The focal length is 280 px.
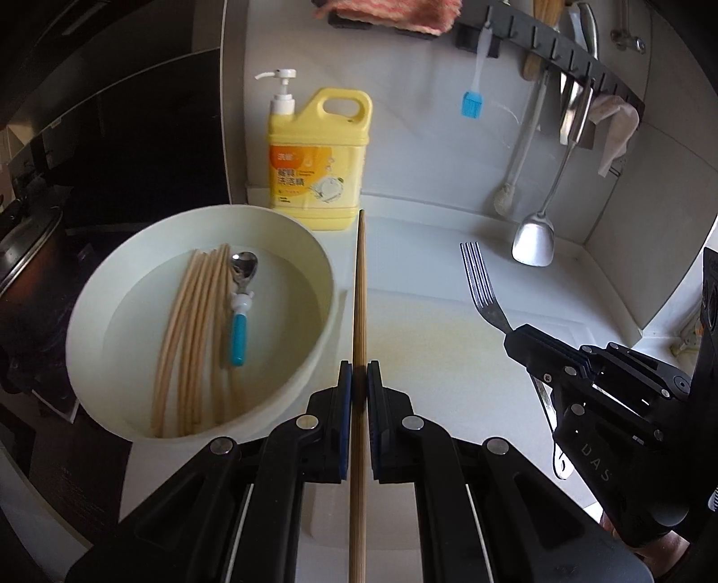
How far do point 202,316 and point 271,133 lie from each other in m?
0.25

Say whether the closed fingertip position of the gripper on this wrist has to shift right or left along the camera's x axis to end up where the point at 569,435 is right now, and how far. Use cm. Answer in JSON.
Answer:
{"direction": "right", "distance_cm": 8.7}

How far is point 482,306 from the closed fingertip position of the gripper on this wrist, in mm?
92

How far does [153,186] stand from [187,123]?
0.14 metres

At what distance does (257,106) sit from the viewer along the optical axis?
33.9 cm

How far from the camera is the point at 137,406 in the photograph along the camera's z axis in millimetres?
177

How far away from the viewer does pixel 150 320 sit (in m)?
0.24

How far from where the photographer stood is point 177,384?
8.00 inches

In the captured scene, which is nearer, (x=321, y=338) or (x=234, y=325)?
(x=321, y=338)

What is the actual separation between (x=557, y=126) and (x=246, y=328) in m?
0.57

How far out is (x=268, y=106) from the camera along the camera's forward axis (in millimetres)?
341

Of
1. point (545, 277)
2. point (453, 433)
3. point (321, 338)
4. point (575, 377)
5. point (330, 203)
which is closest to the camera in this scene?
point (575, 377)

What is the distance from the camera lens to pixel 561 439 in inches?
3.20

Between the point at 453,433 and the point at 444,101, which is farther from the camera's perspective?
the point at 444,101

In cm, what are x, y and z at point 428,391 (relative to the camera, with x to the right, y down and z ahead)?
(6.6, 8.7, 24.6)

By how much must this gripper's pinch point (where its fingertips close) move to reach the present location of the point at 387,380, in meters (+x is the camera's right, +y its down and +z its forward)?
(0.026, 0.040, 0.119)

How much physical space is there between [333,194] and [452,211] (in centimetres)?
22.6

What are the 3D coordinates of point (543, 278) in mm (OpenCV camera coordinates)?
(338, -40, 422)

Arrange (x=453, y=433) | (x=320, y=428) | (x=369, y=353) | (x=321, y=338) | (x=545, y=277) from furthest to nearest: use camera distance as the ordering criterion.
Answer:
(x=545, y=277)
(x=369, y=353)
(x=453, y=433)
(x=321, y=338)
(x=320, y=428)

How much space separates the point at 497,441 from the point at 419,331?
0.768ft

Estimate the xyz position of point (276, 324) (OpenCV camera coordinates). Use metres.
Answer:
(-0.083, 0.024, 0.266)

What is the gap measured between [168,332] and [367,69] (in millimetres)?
434

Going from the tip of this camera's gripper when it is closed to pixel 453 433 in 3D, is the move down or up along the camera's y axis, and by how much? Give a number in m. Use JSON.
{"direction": "down", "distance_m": 0.085}

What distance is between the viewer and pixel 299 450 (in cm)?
6.5

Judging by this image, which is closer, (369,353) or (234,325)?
(234,325)

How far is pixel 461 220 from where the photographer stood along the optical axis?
474mm

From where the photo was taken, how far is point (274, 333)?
0.26 metres
